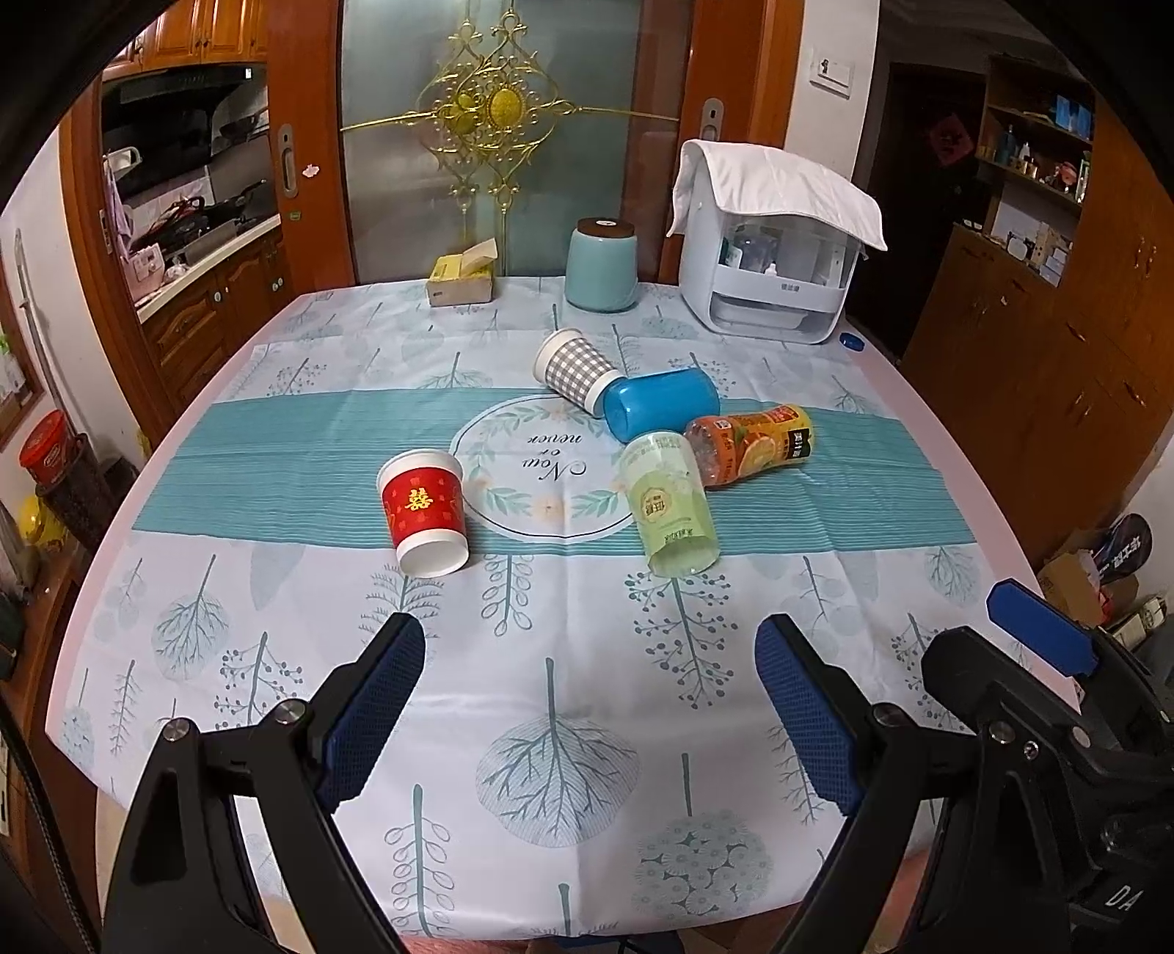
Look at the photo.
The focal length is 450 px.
A vertical line sweeps across the photo from right to left. Which does it reach last, the blue cup at 661,404 or the red paper cup at 424,507? Answer in JSON.
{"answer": "the red paper cup"}
From the camera's angle, does the blue cup at 661,404 head right if it's pushed at the small blue lid at 850,342? Answer in JSON.
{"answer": "yes"}
If the small blue lid at 850,342 and the pale green cup at 670,507 traded places, would the small blue lid at 850,342 then be on the left or right of the pale green cup at 670,507 in the photo? Answer in JSON.
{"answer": "left"}
Splitting the image with a vertical line between the grey checked cup at 577,364 and the orange juice bottle at 756,445, is the grey checked cup at 577,364 in the left or right part? Answer in JSON.
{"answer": "left"}
